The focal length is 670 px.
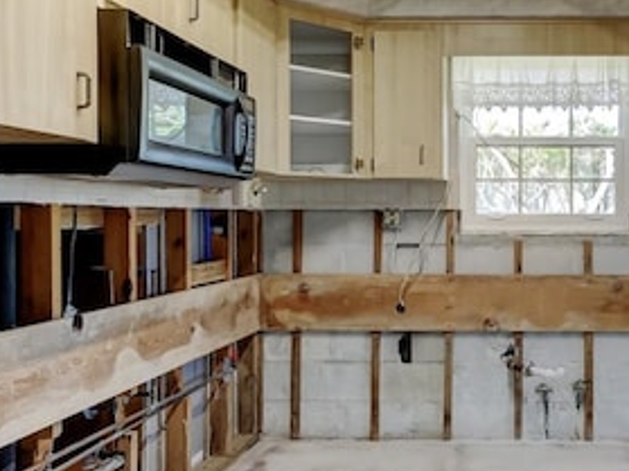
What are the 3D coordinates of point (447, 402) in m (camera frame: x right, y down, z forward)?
(0.73, 0.91, 3.56)

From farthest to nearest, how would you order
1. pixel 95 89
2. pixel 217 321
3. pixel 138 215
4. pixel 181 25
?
pixel 217 321, pixel 138 215, pixel 181 25, pixel 95 89

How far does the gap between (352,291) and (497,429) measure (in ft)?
3.53

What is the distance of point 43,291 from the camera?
2263 millimetres

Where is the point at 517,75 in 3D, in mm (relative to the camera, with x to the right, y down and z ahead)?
(1082, -858, 3409)

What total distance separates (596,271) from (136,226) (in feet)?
7.30

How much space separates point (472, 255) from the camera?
3.52 m

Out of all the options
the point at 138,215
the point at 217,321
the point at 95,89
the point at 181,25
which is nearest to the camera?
the point at 95,89

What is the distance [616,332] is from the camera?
10.8ft

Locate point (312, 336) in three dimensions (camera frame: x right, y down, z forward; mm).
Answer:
(14, 557, 3766)

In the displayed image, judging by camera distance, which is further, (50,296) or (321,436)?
(321,436)

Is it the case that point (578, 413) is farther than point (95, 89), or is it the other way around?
point (578, 413)

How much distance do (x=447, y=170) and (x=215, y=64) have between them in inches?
58.1

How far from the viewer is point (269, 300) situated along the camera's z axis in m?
3.79

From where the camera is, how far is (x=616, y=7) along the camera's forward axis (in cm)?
299

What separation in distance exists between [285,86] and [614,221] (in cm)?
184

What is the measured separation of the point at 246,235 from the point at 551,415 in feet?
6.26

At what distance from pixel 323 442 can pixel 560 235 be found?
1.69 meters

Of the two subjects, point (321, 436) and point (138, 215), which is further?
point (321, 436)

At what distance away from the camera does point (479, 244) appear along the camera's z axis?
138 inches

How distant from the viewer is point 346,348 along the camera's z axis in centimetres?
372

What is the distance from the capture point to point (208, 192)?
3252mm

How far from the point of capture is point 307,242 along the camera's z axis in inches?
149
